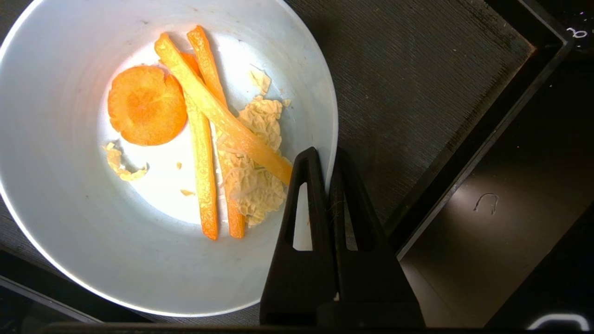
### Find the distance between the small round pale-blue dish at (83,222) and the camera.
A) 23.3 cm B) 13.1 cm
B

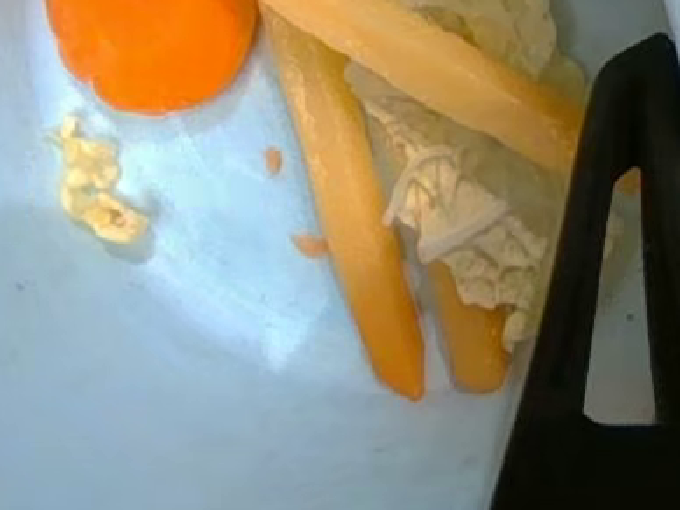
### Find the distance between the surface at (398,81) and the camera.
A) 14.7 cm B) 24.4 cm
A

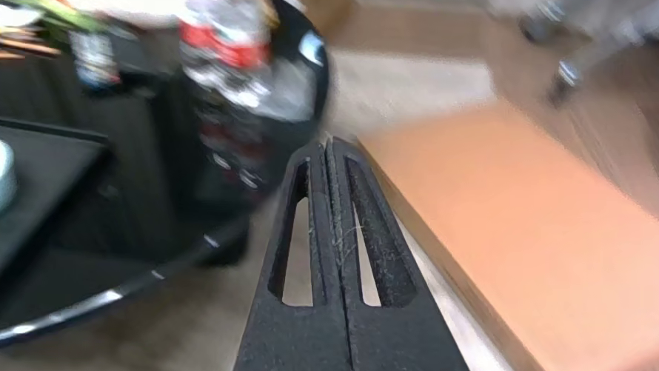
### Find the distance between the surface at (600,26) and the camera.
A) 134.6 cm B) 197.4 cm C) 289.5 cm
B

